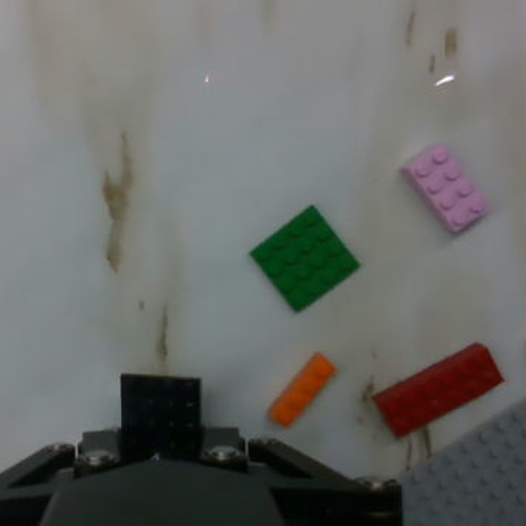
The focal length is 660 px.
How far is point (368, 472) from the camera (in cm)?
27.7
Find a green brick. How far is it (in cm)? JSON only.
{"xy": [306, 260], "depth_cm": 26.6}
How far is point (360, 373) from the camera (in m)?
0.27
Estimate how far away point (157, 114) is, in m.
0.27
